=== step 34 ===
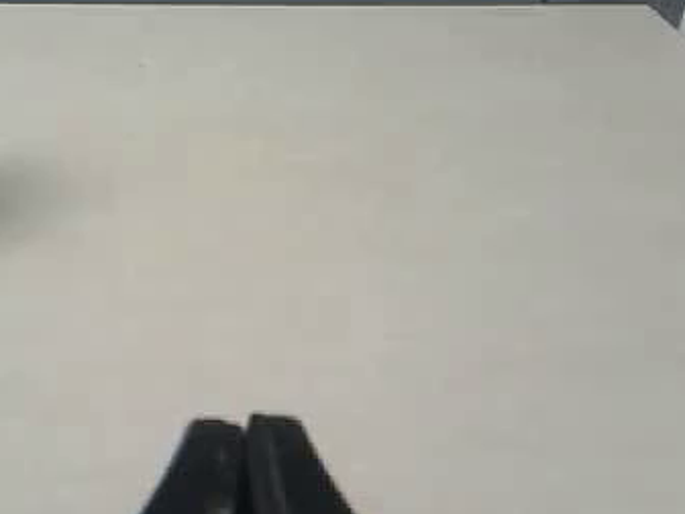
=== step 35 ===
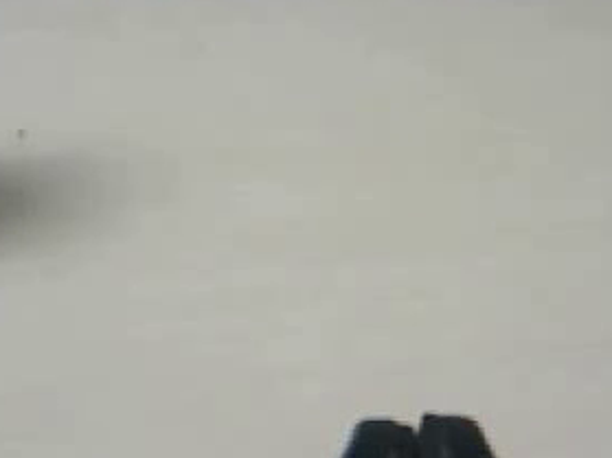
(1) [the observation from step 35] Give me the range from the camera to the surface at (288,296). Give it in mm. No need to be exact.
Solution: Its depth is about 424 mm.
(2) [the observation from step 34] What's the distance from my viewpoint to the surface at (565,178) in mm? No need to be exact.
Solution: 513 mm, roughly.
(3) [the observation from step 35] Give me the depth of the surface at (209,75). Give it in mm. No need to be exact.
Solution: About 569 mm from the camera.
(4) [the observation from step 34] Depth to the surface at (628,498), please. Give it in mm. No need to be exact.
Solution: About 352 mm.
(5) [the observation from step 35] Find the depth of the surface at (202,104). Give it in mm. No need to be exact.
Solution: I'd estimate 546 mm.
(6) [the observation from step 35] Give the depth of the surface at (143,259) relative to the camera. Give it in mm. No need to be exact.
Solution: Maybe 444 mm.
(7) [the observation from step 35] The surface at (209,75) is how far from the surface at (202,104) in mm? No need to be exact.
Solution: My estimate is 29 mm.
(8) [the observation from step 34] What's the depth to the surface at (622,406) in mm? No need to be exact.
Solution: The camera is 387 mm from the surface at (622,406).
